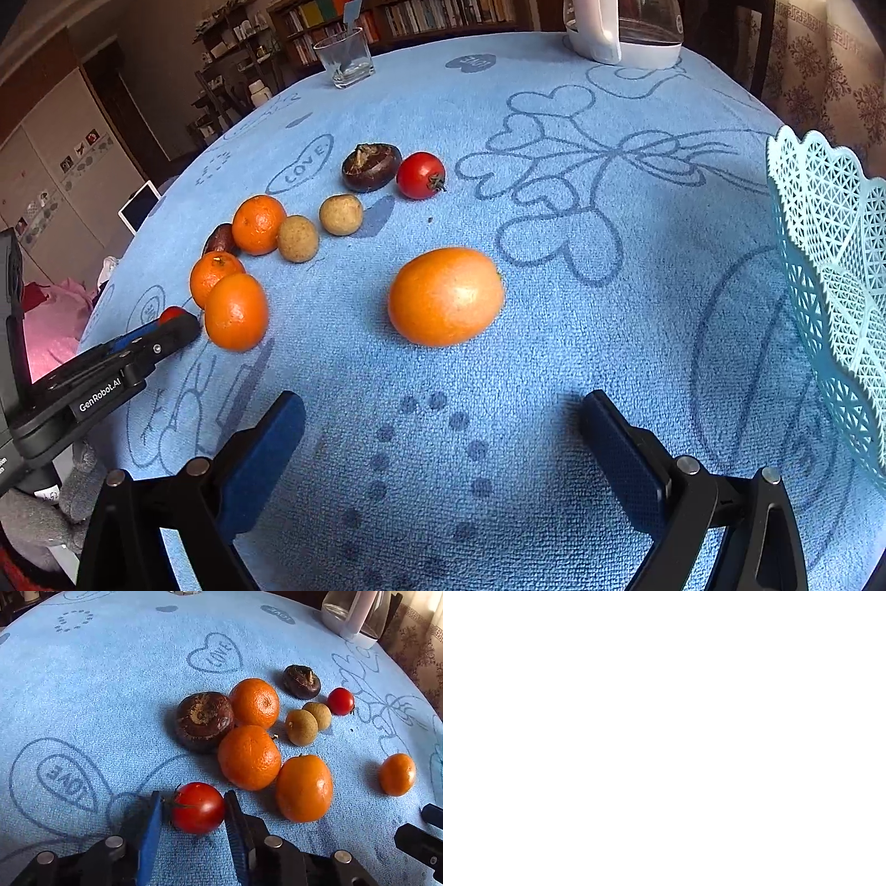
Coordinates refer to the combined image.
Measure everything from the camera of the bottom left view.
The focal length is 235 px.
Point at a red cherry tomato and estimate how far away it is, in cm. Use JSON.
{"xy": [198, 808], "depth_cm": 10.5}
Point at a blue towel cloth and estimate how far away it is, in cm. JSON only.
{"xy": [43, 700], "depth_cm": 16.0}
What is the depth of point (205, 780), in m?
0.143
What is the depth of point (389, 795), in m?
0.151
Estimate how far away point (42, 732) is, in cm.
14.2
